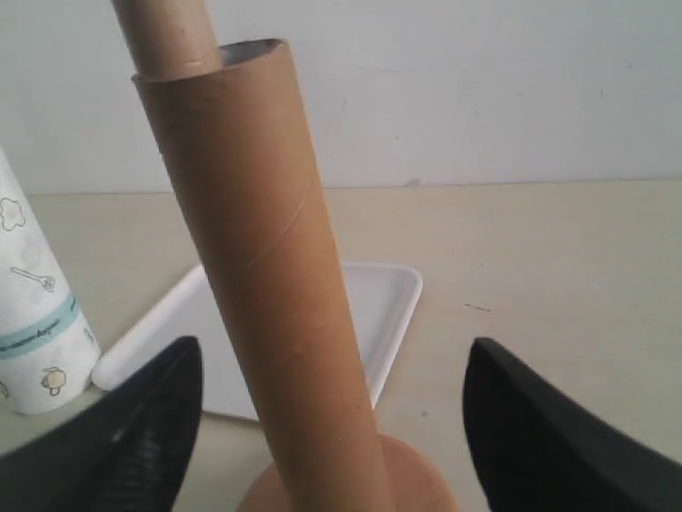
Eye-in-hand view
Query: What horizontal-and-vertical displacement aligns the gripper with the cardboard tube @ x=230, y=128?
Result: Left 3.0 cm / up 4.7 cm
Query: Give the depth of the tray @ x=385, y=290 relative to the camera.
Result: Around 48.2 cm
Query: Left or right: which way must the jaws travel to line up with the tray @ x=385, y=290?
Result: Right
Query: left/right distance from the fingertips to the roll @ x=48, y=344
Result: Left 23.2 cm
